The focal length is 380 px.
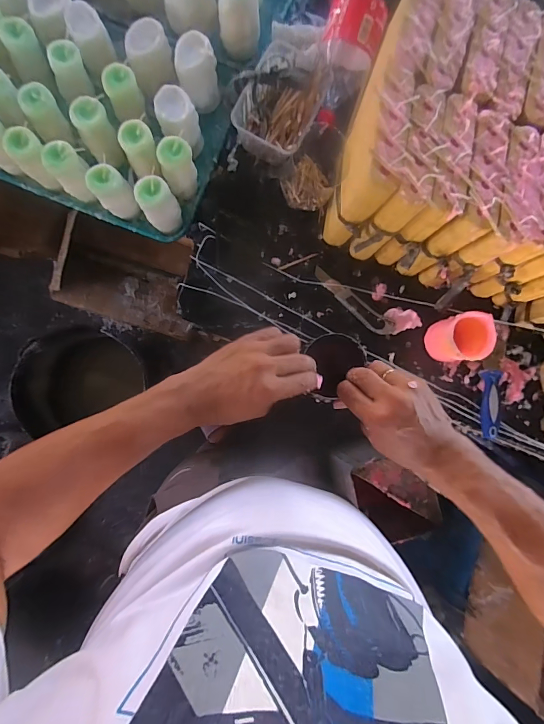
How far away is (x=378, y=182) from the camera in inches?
19.06

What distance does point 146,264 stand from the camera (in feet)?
4.141

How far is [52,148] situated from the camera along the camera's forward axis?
572mm

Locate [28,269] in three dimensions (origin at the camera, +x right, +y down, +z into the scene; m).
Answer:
(-0.835, -0.319, 1.307)

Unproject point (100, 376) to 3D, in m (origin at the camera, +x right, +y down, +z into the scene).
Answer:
(-0.611, 0.052, 1.358)

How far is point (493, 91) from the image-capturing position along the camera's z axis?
1.653ft

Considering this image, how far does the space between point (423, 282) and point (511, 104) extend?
11.07 inches

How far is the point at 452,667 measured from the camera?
240mm

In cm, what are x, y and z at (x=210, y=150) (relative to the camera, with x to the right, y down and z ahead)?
(-11.5, -39.5, 71.1)

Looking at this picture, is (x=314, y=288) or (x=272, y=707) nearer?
(x=272, y=707)

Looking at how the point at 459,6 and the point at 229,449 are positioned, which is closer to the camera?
the point at 459,6

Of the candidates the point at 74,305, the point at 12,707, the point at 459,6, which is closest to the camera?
the point at 12,707

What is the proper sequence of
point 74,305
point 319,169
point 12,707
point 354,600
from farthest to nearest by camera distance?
1. point 74,305
2. point 319,169
3. point 354,600
4. point 12,707

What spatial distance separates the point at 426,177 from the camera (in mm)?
486

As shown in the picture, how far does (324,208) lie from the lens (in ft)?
2.268

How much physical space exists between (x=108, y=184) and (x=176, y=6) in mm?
337

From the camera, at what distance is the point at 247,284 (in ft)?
2.170

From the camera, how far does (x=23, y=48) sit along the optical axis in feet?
1.941

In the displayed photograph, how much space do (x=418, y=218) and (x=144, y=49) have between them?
51.6 cm

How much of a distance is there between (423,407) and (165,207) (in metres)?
0.507

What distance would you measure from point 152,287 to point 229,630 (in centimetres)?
119.4

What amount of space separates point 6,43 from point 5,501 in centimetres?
69.0

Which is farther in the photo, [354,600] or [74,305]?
[74,305]
